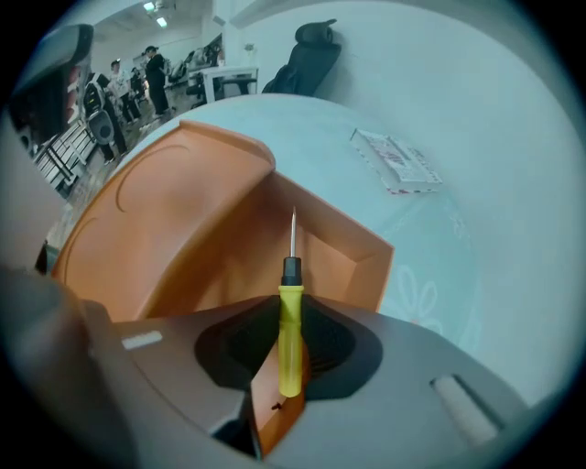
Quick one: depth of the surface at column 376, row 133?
37.2 cm.
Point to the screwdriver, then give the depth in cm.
column 289, row 340, 9.4 cm
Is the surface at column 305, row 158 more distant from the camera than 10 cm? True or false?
True.
